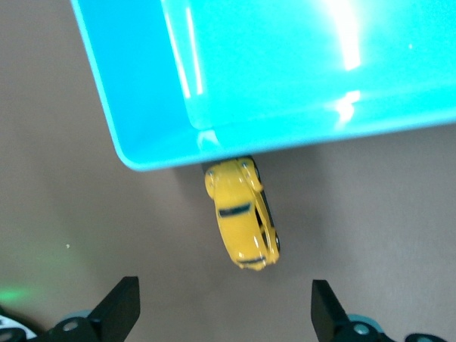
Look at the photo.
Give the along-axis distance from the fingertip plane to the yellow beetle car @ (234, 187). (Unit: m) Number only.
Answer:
0.088
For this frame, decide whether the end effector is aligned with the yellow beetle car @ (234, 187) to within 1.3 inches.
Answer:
No.
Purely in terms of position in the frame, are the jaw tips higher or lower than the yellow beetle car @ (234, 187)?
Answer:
Lower.
